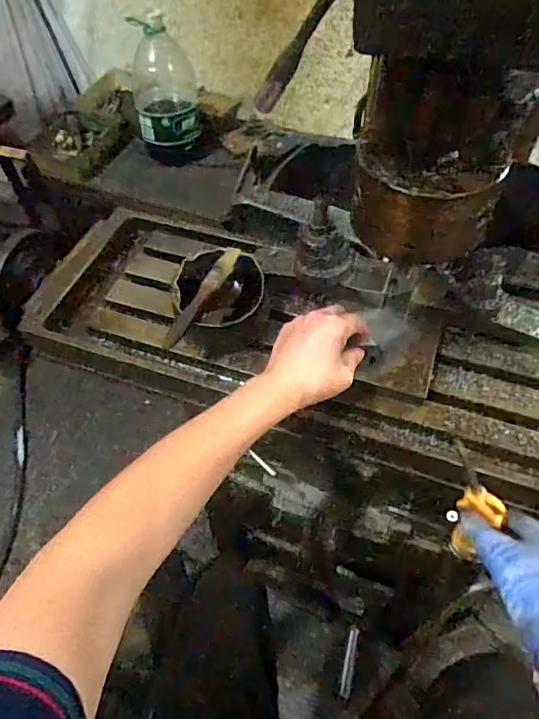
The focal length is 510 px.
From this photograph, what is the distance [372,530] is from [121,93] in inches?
69.89

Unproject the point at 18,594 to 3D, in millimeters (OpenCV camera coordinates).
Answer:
(-129, 120, 258)

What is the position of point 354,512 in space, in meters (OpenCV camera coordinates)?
(0.105, 0.189, 0.626)

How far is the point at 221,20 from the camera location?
5.287ft

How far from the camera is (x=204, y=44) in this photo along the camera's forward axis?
67.14 inches

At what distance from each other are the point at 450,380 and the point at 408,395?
0.056m

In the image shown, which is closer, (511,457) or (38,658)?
(38,658)

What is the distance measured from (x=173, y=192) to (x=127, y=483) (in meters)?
1.342

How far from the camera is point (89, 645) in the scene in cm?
25.9

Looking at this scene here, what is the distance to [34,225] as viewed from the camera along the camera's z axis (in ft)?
6.075

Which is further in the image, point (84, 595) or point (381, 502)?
point (381, 502)

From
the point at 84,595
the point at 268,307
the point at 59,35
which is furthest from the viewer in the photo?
the point at 59,35

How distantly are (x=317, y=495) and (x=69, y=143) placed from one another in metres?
1.491

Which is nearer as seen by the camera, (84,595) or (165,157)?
(84,595)

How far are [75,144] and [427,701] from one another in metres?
1.715

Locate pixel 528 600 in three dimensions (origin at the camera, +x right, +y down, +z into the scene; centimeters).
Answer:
(20.4, 19.0, 40.1)

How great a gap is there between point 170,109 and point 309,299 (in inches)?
43.76

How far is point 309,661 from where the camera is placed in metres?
0.602

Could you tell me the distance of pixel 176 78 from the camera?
146.5 cm

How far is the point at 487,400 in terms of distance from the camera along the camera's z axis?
1.719ft

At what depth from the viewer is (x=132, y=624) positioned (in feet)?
2.017

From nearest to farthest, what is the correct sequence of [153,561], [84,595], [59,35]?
[84,595] < [153,561] < [59,35]

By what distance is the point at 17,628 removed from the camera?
0.242m
